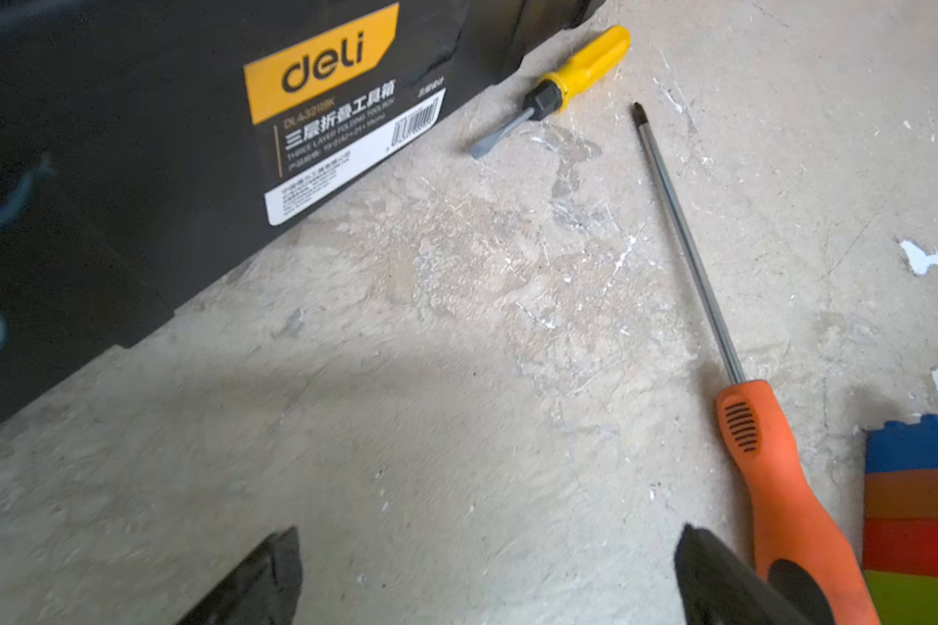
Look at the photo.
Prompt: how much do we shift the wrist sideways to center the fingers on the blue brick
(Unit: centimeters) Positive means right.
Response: 17.6

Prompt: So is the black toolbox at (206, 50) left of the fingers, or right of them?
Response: left

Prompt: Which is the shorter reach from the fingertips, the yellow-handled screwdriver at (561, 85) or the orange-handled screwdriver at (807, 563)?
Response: orange-handled screwdriver

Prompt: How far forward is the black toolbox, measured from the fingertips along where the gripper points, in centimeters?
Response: 3.7

